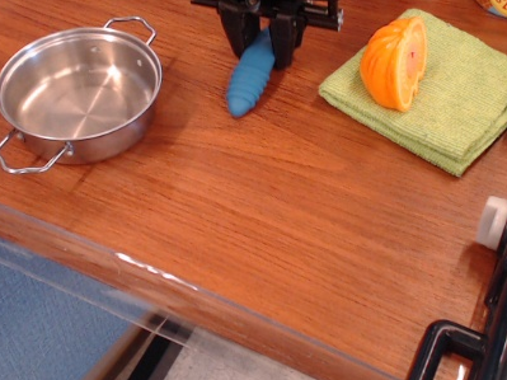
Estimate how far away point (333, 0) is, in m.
0.452
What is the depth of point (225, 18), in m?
0.486
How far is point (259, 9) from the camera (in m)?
0.482
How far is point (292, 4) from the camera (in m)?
0.469
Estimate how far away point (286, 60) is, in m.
0.495
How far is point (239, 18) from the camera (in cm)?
48.4
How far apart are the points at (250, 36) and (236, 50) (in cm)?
1.5
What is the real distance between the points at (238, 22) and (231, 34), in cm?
1.4
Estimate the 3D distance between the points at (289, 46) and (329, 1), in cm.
4.4
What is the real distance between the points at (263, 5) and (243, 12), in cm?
1.5
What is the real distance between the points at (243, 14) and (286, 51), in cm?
3.6
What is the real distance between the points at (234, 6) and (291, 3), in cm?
3.7
